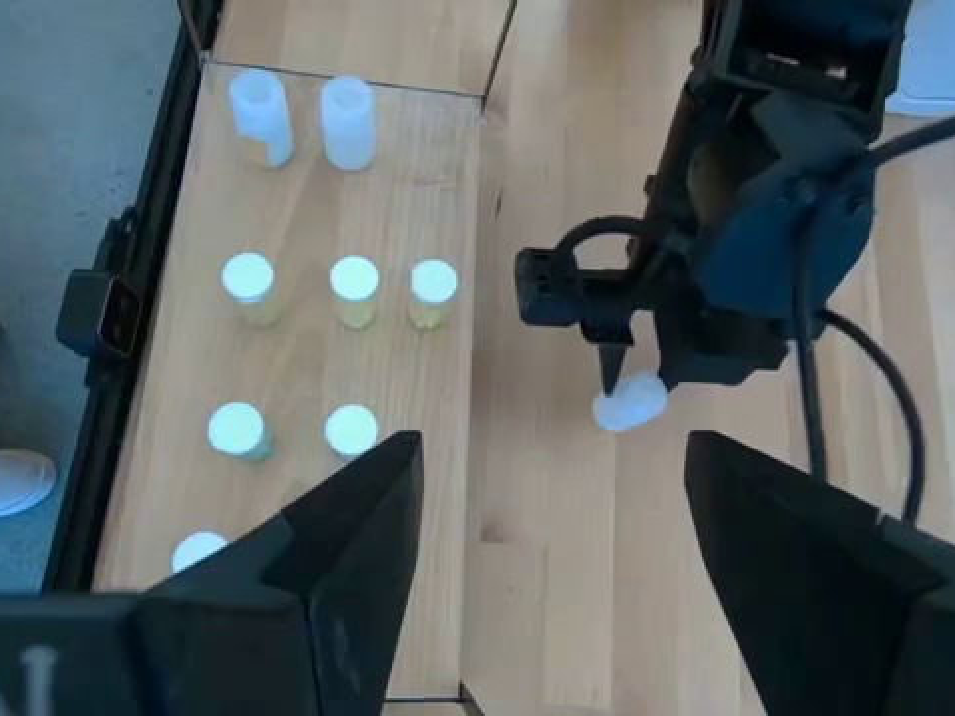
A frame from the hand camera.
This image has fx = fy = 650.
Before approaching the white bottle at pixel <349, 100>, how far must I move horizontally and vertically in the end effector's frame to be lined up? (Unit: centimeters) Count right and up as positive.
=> (-9.3, 6.5)
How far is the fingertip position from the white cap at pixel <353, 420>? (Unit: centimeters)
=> 24.2
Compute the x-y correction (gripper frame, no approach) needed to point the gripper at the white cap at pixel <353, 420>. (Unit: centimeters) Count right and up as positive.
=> (-7.9, -9.4)
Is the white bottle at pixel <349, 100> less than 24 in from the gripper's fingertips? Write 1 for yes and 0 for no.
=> 1
